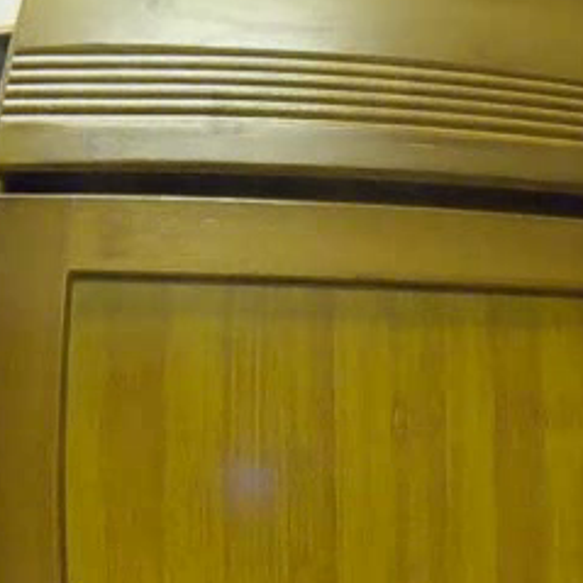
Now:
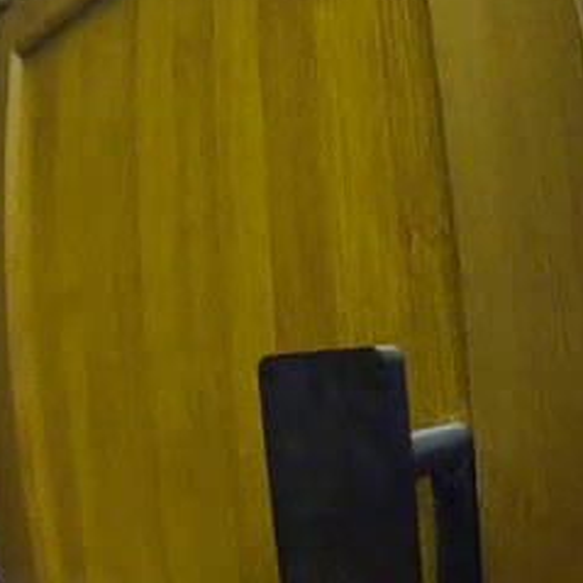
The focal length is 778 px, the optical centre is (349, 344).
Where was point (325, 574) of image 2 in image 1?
moved
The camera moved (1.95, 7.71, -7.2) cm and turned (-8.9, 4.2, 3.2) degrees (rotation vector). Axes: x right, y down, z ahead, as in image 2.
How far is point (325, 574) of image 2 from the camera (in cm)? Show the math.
In image 1: it moved, so can't triangulate
Depth ≈ 11.6 cm
